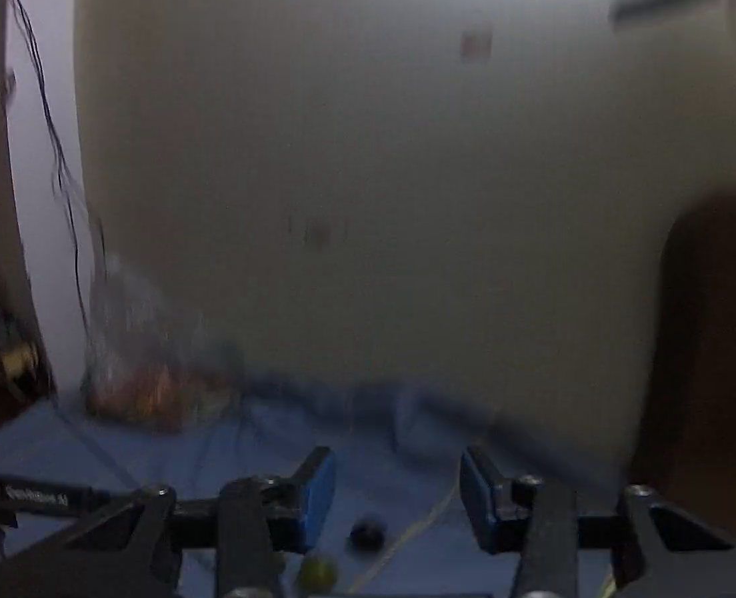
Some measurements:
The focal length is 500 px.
- 3 centimetres — is the spot at pixel [557, 537] closer than that to the camera? Write 1 for yes and 0 for no.
= 0
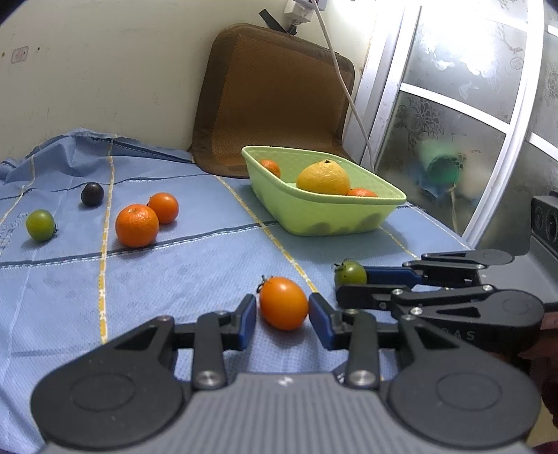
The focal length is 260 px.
- 80 centimetres — is the spot at pixel [332, 51] closer than that to the camera? Write 1 for yes and 0 for no.
= 1
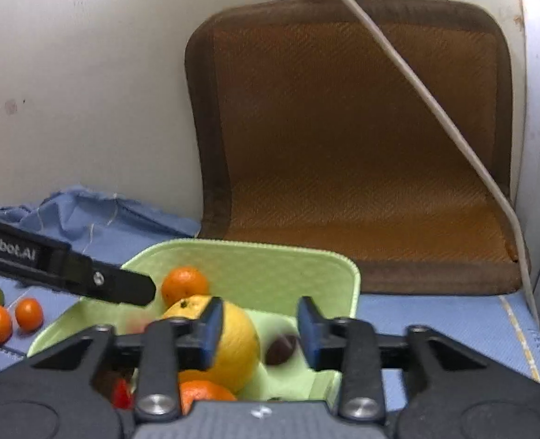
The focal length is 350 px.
- 30 centimetres — is the spot at pixel [32, 107] closer than that to the camera? Write 1 for yes and 0 for no.
= 0
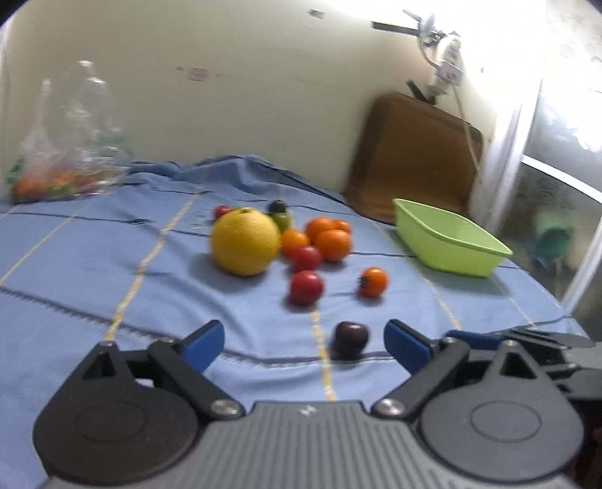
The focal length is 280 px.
- 40 centimetres — is the spot at pixel [505, 116] closer than that to the camera? Write 1 for yes and 0 for no.
= 0
